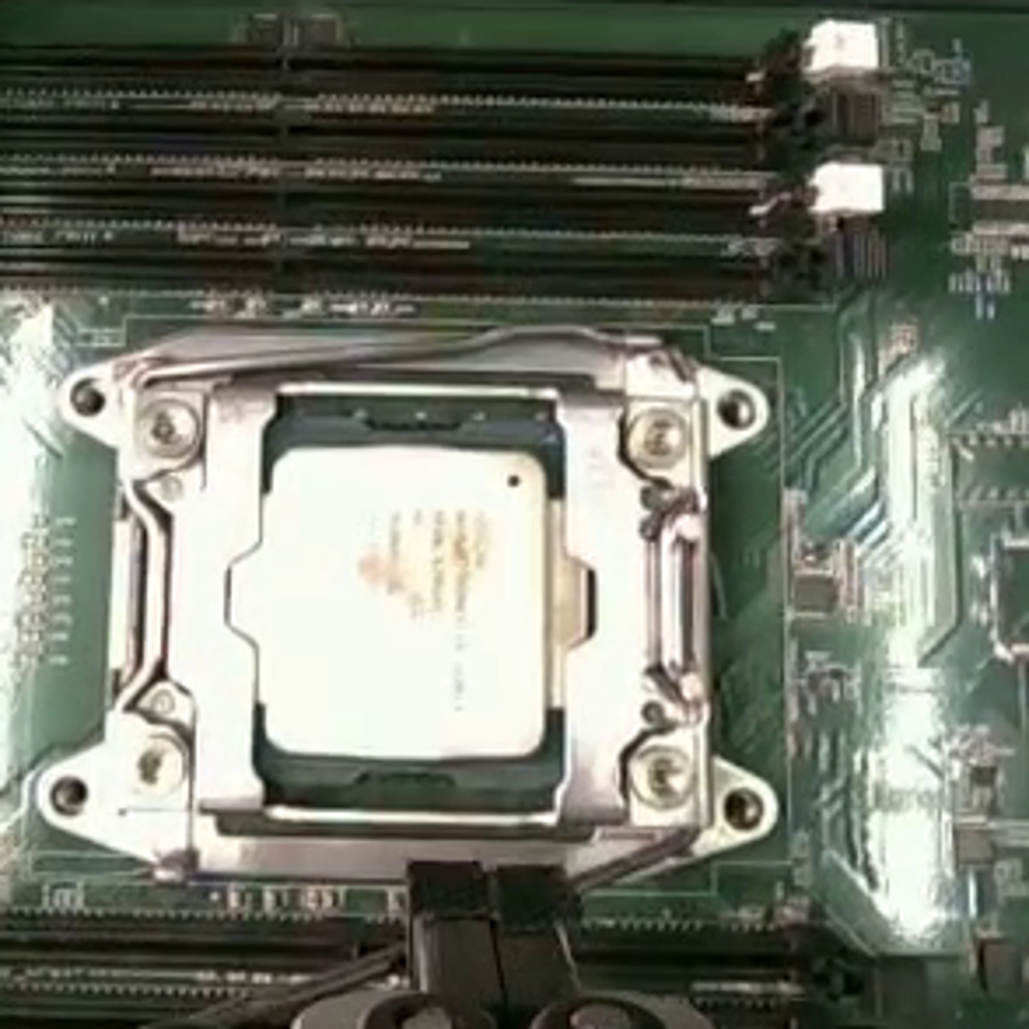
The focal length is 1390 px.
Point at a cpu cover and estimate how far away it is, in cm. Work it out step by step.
Location: (183, 593)
Endpoints: (398, 877), (403, 335)
Span in the image = √((403 - 398)² + (877 - 335)²) = 542 px
Real span ≈ 7.6 cm
Distance = focal length × real span / span in the image = 1390 × 7.6 / 542 = 19.5 cm
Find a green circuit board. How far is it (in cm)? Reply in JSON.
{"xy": [1020, 526], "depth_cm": 20.0}
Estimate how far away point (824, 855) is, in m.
0.19
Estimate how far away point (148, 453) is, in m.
0.20
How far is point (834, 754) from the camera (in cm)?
19.5
